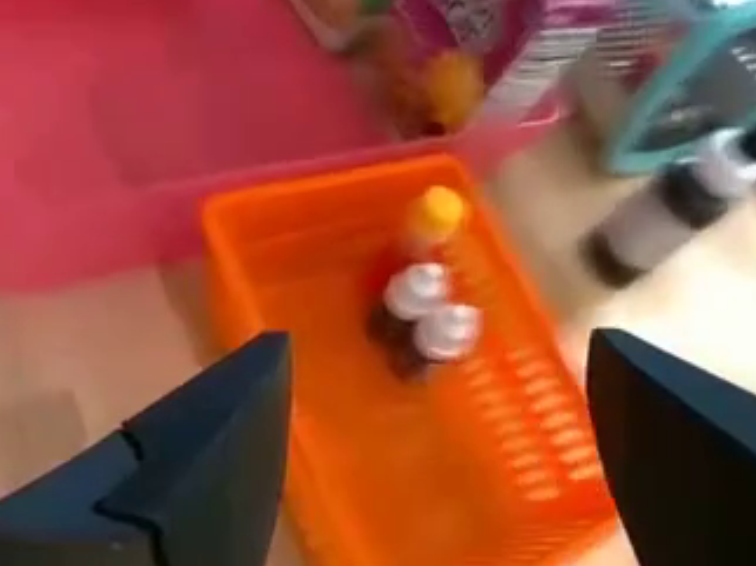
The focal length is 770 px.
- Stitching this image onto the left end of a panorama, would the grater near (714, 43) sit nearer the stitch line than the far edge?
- Yes
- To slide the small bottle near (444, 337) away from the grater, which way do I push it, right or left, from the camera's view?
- Left
